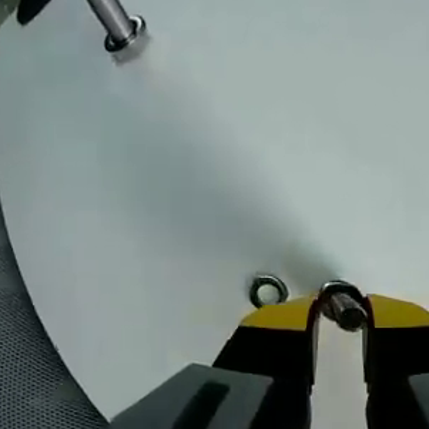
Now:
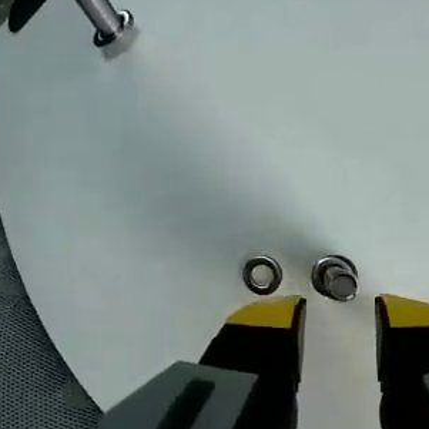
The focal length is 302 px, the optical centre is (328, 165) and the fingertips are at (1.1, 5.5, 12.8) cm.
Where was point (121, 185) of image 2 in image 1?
[129, 194]
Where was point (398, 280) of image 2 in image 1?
[391, 286]
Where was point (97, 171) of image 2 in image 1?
[104, 178]
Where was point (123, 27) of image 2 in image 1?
[135, 34]
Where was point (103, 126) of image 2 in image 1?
[112, 132]
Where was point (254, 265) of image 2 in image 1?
[260, 284]
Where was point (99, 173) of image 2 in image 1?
[106, 179]
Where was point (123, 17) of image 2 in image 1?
[135, 23]
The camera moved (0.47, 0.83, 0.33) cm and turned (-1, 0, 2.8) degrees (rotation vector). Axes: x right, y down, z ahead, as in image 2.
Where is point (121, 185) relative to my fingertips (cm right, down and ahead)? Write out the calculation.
In image 1: (129, 194)
Lens distortion: too large to triangulate
Depth ≈ 14.7 cm
Right of the camera ≈ -12.2 cm
Down from the camera ≈ 1.2 cm
From the fingertips = (right, down, depth) − fingertips = (-12.2, 1.2, 14.7) − (1.1, 5.5, 12.8) = (-13.3, -4.3, 1.9) cm
Is that point where the fingertips would close? no
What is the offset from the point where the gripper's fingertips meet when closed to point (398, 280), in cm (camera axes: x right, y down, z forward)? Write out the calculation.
In image 1: (391, 286)
Lens distortion: too large to triangulate
Depth ≈ 13.7 cm
Right of the camera ≈ 3.4 cm
Down from the camera ≈ 5.6 cm
From the fingertips = (right, down, depth) − fingertips = (3.4, 5.6, 13.7) − (1.1, 5.5, 12.8) = (2.3, 0.1, 0.9) cm
Is that point where the fingertips would close? maybe
